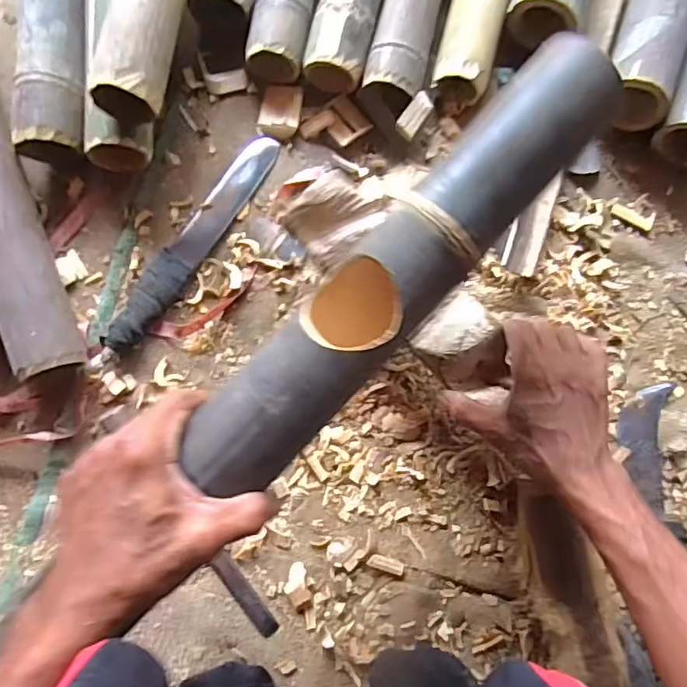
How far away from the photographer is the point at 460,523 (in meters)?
0.548

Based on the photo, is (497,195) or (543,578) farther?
(543,578)

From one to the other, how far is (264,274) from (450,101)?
0.265m

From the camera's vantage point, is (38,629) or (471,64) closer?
(38,629)

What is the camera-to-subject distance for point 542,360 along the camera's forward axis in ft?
1.477

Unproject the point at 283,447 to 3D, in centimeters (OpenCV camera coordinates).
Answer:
(-3.9, 6.8, 38.2)

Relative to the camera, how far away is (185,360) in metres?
0.553

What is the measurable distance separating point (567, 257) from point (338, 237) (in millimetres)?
252

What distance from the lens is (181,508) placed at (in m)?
0.342

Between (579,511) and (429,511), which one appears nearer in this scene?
(579,511)

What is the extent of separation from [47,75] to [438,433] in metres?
0.480

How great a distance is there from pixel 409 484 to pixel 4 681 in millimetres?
344

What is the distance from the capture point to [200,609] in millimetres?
523

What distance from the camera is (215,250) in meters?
0.567

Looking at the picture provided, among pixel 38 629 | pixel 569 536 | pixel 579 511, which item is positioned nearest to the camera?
pixel 38 629

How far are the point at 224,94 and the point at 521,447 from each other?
17.51 inches

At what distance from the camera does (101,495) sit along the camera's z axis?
1.107 feet

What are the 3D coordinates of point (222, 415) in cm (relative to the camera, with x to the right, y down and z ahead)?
(-7.5, 4.5, 36.9)

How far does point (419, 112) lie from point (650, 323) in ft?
1.070

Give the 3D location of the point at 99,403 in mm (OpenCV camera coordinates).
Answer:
(-222, 55, 542)

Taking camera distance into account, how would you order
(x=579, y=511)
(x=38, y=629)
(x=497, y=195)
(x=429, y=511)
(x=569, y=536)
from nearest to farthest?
1. (x=38, y=629)
2. (x=497, y=195)
3. (x=579, y=511)
4. (x=569, y=536)
5. (x=429, y=511)

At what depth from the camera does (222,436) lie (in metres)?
0.365

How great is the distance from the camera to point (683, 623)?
35.7cm
